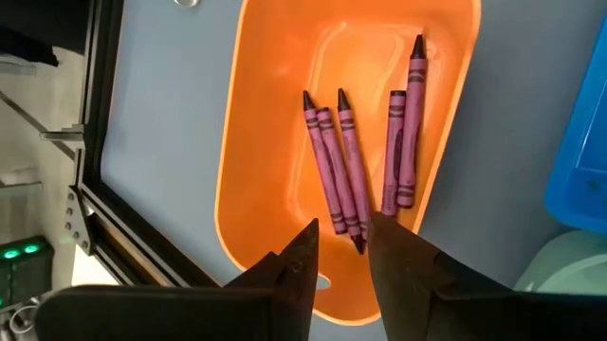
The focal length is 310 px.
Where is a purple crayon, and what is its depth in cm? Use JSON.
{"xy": [323, 161], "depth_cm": 18.9}
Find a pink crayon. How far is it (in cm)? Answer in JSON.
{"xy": [325, 122], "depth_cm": 18.5}
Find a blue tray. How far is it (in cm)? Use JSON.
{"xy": [576, 193], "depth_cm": 10.3}
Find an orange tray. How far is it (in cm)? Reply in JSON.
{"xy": [319, 45], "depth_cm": 18.3}
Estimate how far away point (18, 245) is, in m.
2.402
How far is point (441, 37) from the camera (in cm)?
14.9
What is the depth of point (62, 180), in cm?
226.4
